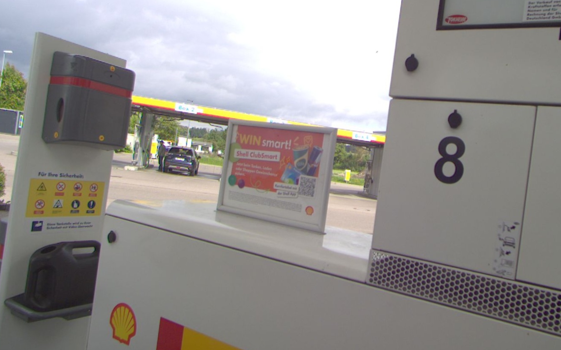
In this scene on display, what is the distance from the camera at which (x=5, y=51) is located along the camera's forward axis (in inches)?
1970

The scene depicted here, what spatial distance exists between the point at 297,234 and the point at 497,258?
188 inches

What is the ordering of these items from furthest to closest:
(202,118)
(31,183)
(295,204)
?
1. (202,118)
2. (295,204)
3. (31,183)

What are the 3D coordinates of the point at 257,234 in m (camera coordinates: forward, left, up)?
(9.27, 0.43, -1.17)

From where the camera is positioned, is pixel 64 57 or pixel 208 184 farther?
pixel 208 184

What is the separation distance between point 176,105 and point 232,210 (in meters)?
11.7

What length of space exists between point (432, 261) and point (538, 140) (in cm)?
1845

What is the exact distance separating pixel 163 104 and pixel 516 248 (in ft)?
59.5

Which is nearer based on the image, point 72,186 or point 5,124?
point 72,186

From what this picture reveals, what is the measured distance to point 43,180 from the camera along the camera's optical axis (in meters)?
15.5

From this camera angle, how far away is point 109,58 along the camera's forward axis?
2.29 meters

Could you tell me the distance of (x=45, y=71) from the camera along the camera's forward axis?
1866mm

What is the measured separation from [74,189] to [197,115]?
536 inches

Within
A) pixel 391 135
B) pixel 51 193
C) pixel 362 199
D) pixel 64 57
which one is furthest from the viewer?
pixel 391 135

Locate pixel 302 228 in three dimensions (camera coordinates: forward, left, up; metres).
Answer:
(12.48, -0.63, -1.42)

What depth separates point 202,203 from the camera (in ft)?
49.0

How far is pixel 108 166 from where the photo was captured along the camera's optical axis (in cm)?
232

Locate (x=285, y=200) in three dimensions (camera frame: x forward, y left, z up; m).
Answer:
(19.14, -0.25, -1.05)

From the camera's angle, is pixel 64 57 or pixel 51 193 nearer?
pixel 64 57

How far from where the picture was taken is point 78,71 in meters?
1.94

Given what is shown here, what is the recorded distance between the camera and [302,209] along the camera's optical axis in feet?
55.8

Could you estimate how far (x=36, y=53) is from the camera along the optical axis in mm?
2087

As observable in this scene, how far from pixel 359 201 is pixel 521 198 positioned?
10748 mm
